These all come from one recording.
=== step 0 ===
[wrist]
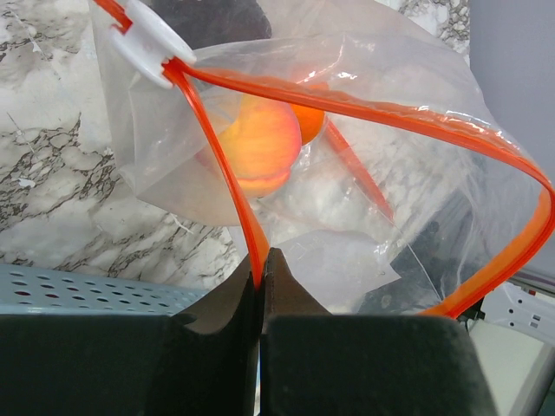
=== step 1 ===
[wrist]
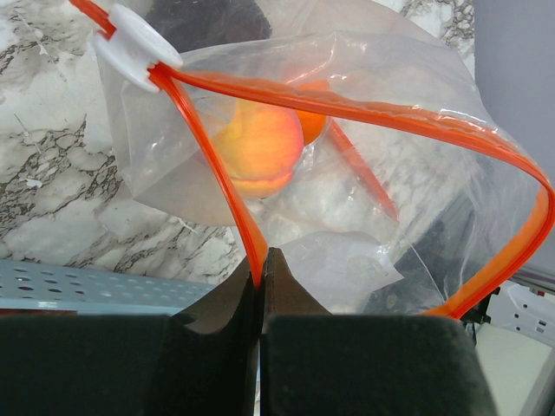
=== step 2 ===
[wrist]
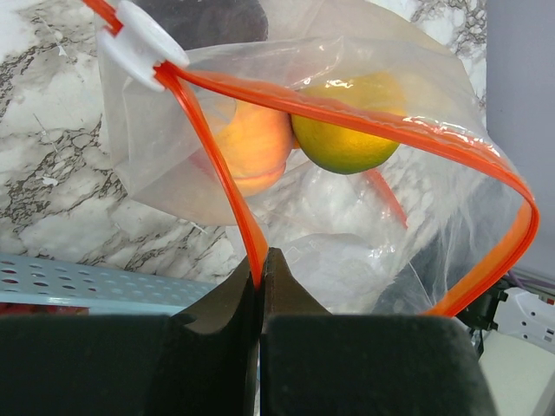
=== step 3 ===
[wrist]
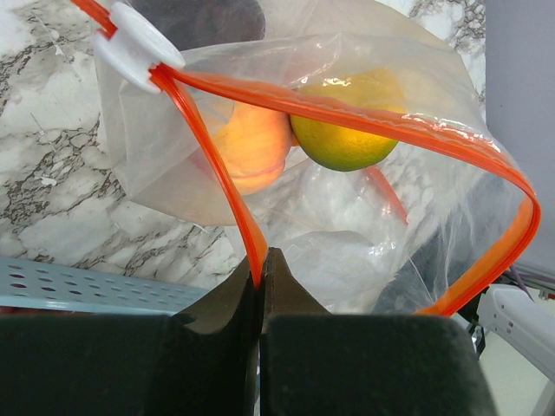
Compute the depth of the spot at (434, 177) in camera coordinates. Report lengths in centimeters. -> About 58.1 cm.
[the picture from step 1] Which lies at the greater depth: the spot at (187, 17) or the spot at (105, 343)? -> The spot at (187, 17).
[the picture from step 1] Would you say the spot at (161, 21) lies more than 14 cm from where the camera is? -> Yep.
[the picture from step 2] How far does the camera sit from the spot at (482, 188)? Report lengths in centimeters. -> About 69.2 cm.
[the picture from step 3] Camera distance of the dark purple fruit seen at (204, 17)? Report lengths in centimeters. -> About 26.6 cm.
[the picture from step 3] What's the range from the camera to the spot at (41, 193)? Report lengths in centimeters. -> About 23.1 cm.
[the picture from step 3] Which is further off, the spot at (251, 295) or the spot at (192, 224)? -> The spot at (192, 224).
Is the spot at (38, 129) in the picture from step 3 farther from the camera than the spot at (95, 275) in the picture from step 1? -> Nope.
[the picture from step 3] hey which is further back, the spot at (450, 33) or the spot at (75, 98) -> The spot at (450, 33).
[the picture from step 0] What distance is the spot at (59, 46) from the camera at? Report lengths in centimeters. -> About 21.7 cm.
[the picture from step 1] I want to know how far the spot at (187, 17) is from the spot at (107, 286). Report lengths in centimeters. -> About 21.2 cm.
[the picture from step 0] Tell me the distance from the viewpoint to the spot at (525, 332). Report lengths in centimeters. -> About 45.4 cm.
